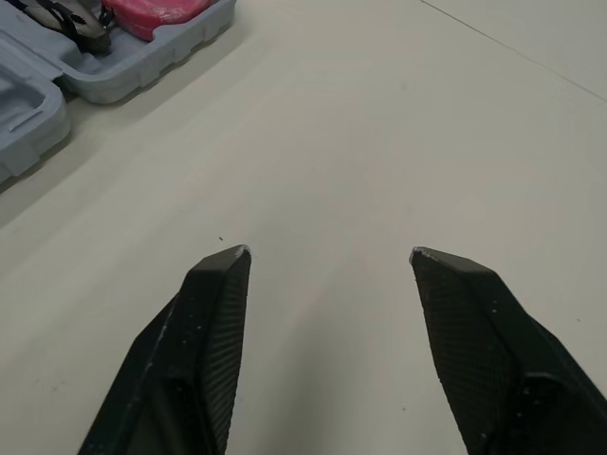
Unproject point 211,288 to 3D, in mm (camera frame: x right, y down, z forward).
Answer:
(-17, 11, 69)

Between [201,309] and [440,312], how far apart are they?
0.05m

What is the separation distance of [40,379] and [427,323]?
0.452 ft

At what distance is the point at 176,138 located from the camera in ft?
0.62

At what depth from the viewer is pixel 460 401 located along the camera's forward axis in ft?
0.24

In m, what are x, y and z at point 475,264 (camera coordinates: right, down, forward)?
(0.038, 0.008, 0.081)

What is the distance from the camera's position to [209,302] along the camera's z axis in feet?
0.22

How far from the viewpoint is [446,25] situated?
0.28 metres

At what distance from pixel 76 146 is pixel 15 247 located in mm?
55

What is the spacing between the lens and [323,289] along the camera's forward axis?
0.15 meters

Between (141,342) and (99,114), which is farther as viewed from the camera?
(99,114)

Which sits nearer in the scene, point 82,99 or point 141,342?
point 141,342

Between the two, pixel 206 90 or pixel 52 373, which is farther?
pixel 206 90

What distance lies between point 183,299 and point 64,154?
14.9 centimetres

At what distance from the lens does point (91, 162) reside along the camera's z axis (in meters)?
0.17

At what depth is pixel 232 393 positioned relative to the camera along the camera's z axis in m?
0.08

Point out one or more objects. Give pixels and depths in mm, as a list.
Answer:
- case (86, 57): 188 mm

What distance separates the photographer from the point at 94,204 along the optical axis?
167mm
